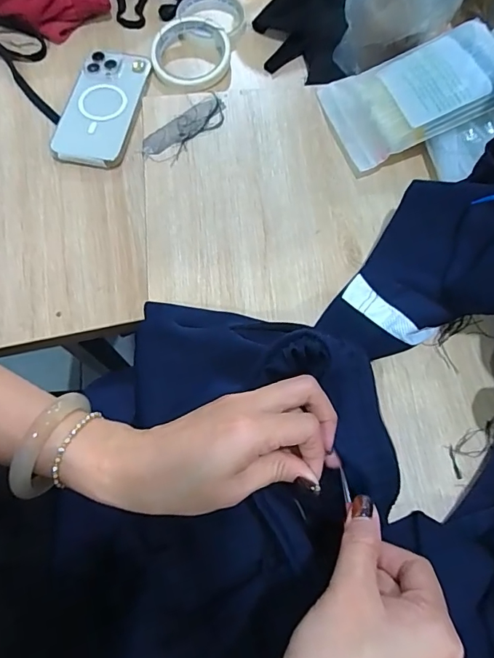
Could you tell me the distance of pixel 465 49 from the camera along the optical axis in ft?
1.424

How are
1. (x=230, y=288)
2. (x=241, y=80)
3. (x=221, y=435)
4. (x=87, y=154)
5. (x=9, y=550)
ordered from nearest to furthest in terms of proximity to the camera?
(x=221, y=435), (x=9, y=550), (x=230, y=288), (x=87, y=154), (x=241, y=80)

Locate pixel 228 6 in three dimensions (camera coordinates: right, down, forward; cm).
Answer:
(-2.4, -42.0, 58.7)

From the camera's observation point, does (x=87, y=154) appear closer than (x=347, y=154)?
No

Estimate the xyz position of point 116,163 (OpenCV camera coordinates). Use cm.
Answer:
(-14.4, -18.2, 50.3)

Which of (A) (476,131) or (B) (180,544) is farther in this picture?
(A) (476,131)

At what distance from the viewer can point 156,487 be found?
10.62 inches

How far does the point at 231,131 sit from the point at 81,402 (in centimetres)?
31.7

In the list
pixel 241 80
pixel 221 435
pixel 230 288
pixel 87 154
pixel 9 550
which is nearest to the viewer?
pixel 221 435

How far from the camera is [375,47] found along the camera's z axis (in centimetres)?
47.1

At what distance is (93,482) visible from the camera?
0.896ft

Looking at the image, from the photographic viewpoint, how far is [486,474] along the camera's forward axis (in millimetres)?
350

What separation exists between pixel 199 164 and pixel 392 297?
0.751ft

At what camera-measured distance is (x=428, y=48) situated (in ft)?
1.490

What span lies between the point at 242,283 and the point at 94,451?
0.648ft

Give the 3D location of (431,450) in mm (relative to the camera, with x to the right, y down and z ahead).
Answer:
(149, 98, 367)

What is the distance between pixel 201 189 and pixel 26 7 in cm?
32.7

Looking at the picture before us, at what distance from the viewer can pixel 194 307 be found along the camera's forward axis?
401 millimetres

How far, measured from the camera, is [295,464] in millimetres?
287

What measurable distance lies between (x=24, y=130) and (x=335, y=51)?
37.1 cm

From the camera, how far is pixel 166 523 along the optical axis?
343 mm

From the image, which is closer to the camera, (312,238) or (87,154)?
(312,238)
